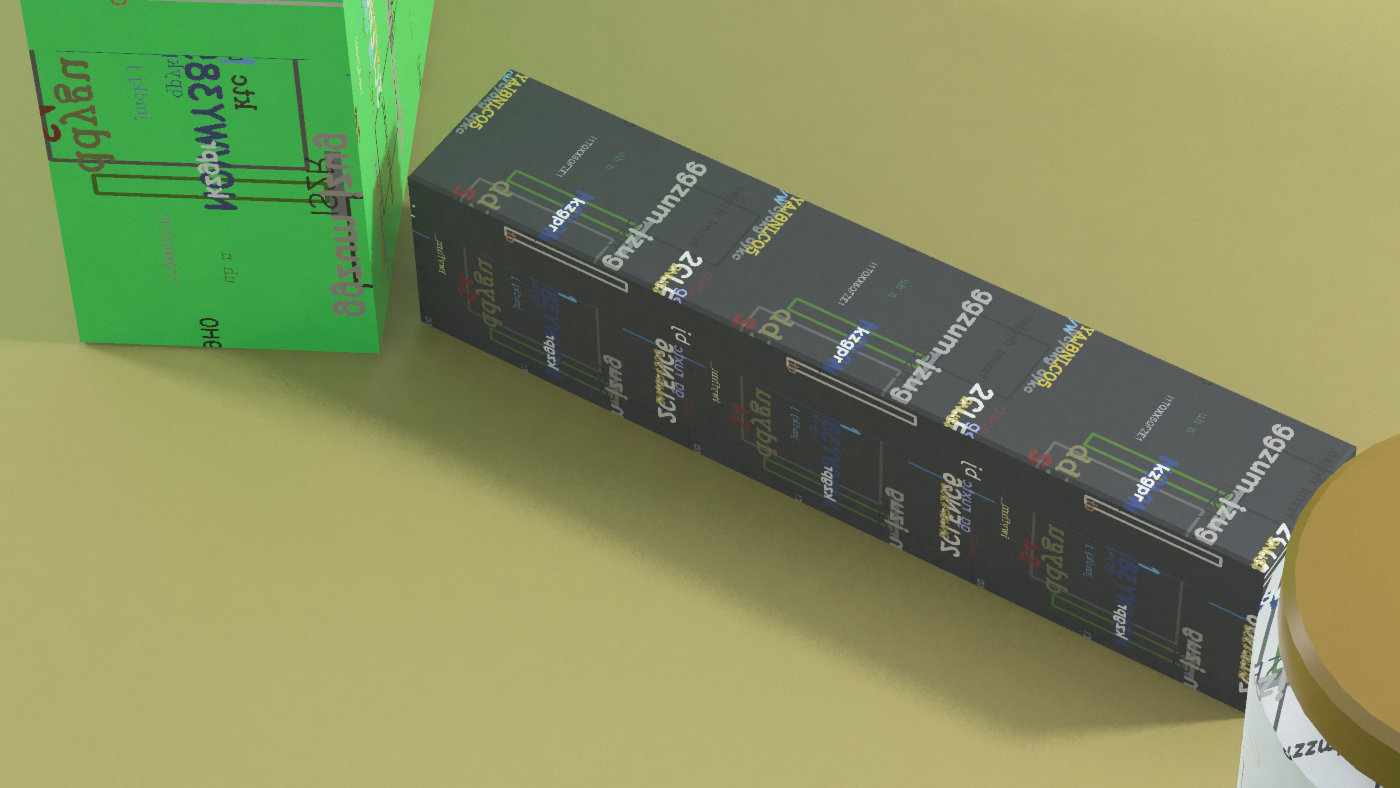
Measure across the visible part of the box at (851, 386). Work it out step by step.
Real span: about 5.6 cm
Opposite edges: (801, 501), (913, 249)
Span in pixels = sqrt((913 - 801)^2 + (501 - 249)^2) = 276 px
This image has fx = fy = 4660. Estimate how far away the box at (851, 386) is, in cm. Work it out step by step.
Distance = focal length * real span / span in pixels = 4660 * 5.6 / 276 = 94.6 cm
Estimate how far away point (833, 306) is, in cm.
91.4
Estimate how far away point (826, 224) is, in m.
0.929
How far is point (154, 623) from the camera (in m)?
0.922
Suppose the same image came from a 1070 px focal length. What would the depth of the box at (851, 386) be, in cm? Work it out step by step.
Distance = focal length * real span / span in pixels = 1070 * 5.6 / 276 = 21.7 cm
